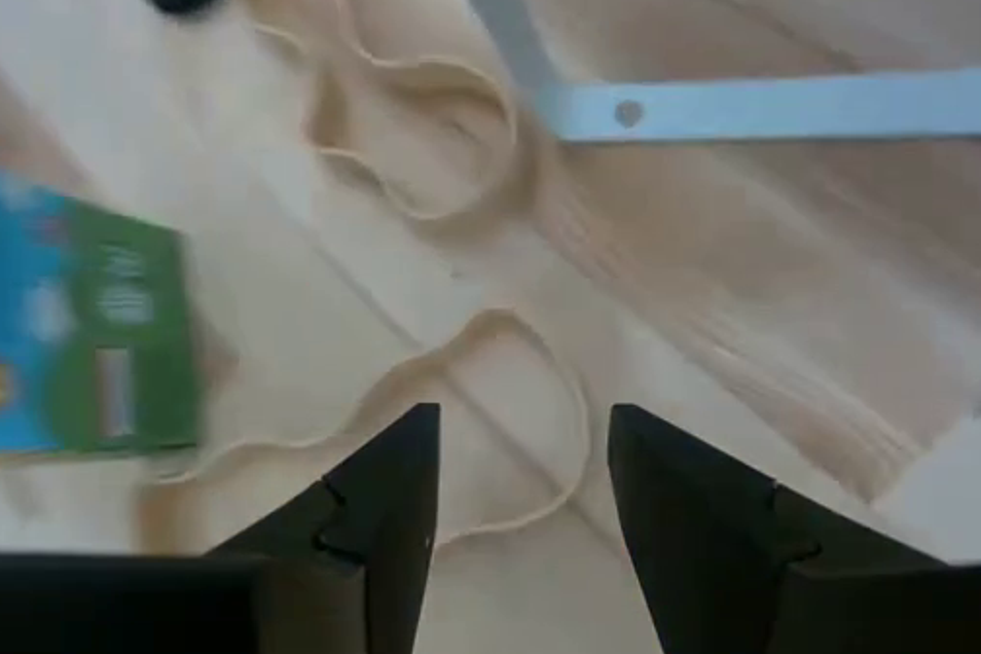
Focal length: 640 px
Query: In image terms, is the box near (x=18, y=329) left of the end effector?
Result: Yes
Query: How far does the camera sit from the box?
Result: 149 millimetres
